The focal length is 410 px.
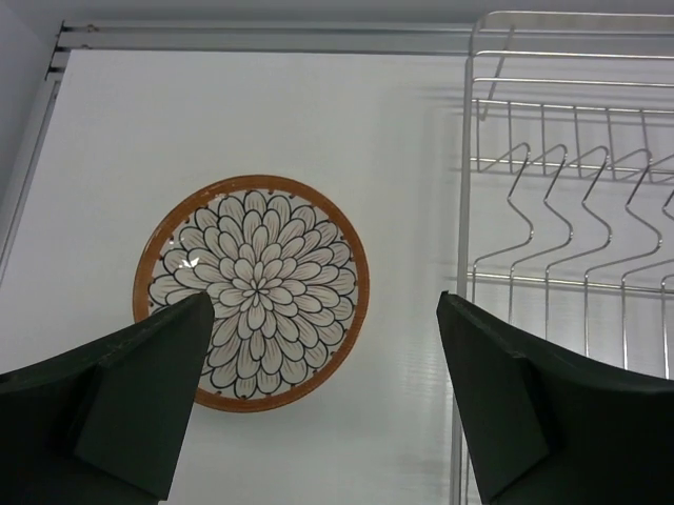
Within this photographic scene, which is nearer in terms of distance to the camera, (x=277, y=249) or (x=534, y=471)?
(x=534, y=471)

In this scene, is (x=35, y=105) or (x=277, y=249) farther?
(x=35, y=105)

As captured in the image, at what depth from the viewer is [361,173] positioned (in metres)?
0.41

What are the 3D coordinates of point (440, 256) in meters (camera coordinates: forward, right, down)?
(0.380, 0.092, 0.003)

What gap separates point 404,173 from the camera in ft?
1.33

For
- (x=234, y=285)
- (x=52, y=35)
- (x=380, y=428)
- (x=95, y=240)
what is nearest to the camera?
(x=380, y=428)

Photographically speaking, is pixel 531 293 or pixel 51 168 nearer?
pixel 531 293

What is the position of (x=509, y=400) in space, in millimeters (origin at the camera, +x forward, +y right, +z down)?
(88, 36, 32)

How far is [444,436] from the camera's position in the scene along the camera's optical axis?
338 millimetres

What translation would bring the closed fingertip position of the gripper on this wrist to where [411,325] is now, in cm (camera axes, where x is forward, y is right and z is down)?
(21.5, 6.9, 4.6)

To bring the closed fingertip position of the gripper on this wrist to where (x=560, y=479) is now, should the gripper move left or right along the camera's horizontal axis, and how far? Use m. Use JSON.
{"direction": "right", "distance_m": 0.044}

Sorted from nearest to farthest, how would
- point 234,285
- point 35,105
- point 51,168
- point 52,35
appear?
point 234,285
point 51,168
point 35,105
point 52,35

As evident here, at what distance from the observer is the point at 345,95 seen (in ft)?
1.43

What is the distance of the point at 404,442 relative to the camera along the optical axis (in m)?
0.34

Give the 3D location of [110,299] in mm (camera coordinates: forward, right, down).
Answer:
(394, -222, 45)

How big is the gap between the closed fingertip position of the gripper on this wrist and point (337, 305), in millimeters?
214

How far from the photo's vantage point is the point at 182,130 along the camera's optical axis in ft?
1.45

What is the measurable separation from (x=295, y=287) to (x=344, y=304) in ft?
0.17

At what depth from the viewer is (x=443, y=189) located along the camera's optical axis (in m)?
0.40

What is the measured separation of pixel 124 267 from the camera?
0.40 metres

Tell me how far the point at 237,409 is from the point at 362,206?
211 mm

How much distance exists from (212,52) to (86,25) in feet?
0.59

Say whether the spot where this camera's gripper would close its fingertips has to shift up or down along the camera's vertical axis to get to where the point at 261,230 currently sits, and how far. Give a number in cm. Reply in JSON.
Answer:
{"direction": "up", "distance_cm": 3.9}

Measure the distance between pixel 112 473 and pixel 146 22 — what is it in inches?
22.02

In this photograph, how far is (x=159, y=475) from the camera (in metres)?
0.11

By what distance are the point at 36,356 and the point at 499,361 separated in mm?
441

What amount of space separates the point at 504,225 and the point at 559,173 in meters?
0.08
